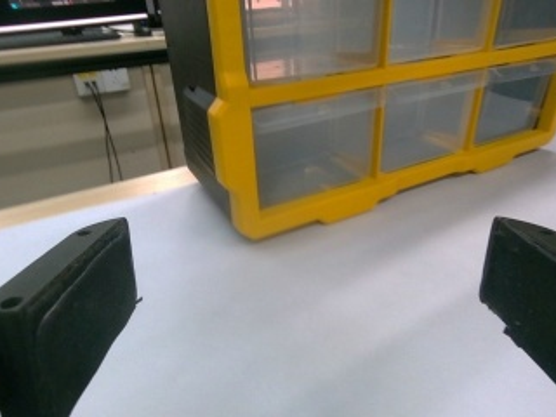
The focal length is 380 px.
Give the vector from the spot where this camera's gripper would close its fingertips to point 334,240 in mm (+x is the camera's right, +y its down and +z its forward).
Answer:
(38, 18, 189)

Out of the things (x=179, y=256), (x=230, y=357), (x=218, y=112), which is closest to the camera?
(x=230, y=357)

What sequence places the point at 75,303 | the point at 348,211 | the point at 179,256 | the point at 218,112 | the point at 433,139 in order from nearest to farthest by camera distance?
the point at 75,303
the point at 218,112
the point at 179,256
the point at 348,211
the point at 433,139

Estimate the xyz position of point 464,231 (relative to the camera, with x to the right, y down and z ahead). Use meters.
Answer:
(0.151, 0.019, 0.307)

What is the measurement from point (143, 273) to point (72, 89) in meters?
1.13

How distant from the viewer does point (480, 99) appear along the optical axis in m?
0.37

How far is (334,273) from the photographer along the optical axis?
0.879 feet

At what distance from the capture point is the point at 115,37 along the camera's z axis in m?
1.28

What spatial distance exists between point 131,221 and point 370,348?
0.778ft

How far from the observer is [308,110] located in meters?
0.27

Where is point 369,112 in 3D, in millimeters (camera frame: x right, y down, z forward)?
(75, -80, 313)

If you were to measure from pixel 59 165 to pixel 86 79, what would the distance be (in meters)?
0.30

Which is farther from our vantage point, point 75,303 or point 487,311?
point 487,311

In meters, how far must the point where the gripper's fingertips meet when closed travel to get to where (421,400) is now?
0.13

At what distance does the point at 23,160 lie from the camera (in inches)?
46.30

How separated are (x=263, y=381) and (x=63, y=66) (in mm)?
1062

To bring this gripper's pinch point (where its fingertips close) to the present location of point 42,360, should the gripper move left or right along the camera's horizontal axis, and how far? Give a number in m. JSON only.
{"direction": "left", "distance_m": 0.045}

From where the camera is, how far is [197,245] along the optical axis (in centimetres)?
30.4

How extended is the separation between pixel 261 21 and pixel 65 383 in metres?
0.23

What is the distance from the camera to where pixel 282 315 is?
0.24m

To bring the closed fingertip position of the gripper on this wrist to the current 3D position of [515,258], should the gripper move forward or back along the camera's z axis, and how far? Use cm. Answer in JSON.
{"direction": "back", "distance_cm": 3.1}

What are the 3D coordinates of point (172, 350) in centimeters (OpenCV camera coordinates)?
(-6.0, 8.1, 21.5)

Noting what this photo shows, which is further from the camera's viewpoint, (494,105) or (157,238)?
(494,105)

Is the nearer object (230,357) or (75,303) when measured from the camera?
(75,303)

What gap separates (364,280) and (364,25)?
0.606ft

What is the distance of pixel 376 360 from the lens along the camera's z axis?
20.4 centimetres

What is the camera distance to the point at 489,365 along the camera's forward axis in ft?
0.65
